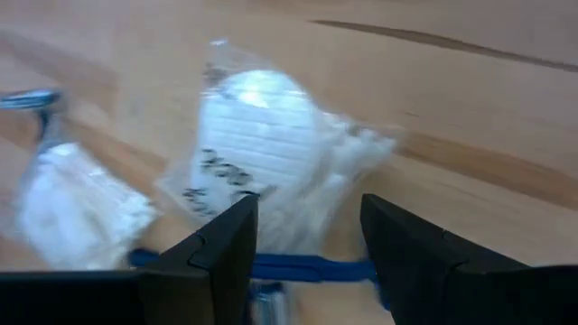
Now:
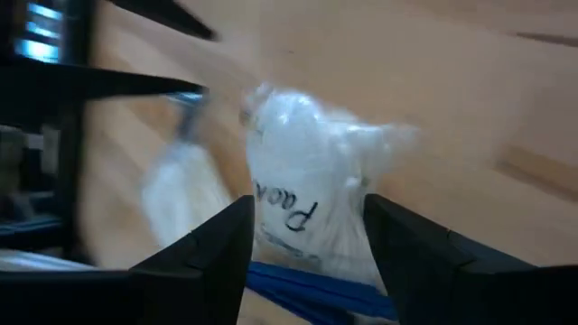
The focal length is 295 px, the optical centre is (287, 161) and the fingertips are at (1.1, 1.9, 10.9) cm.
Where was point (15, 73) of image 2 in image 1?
out of view
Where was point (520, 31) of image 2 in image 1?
[315, 18]
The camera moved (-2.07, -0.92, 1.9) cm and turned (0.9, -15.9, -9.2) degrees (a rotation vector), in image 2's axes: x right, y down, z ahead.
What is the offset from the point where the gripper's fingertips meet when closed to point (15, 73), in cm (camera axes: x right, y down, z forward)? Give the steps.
Match in image 1: out of view, so can't triangulate
Estimated depth ≈ 11.3 cm
Right of the camera ≈ -10.6 cm
Down from the camera ≈ -3.4 cm
Offset = (right, down, depth) - fingertips = (-10.6, -3.4, 11.3) - (1.1, 1.9, 10.9) = (-11.7, -5.3, 0.4) cm
Between the fingers? no
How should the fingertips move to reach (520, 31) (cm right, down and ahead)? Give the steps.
Match in image 1: (315, 18)
Lens distortion: small
Corrected for the turn = (315, 18) rotated by (-0.9, 15.9, 9.2) degrees = (426, 26)
Shift in x = 426 - 520 = -94 px
Pixels from centre = 426 - 287 = 139 px
Depth = (focal length * move right - pixels from centre * move ahead) / shift = (295 * (-2.07) - 139 * 1.9) / (-94) = (-610.65 - 264.1) / (-94) = -874.75 / (-94) = 9.3 cm
Right of the camera ≈ 7.5 cm
Down from the camera ≈ -4.2 cm
Offset = (right, down, depth) - fingertips = (7.5, -4.2, 9.3) - (1.1, 1.9, 10.9) = (6.4, -6.1, -1.6) cm
Between the fingers? no
